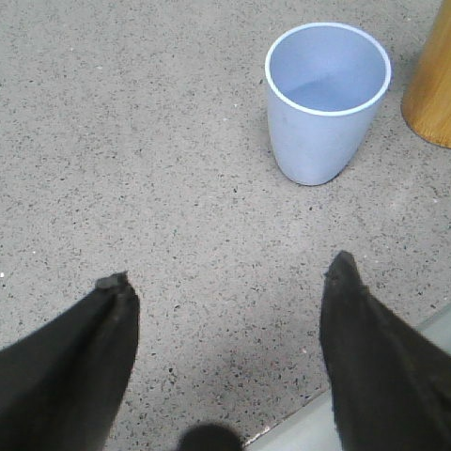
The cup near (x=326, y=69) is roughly 0.068m across.
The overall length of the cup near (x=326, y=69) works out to 0.113m.
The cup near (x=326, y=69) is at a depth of 0.334m.
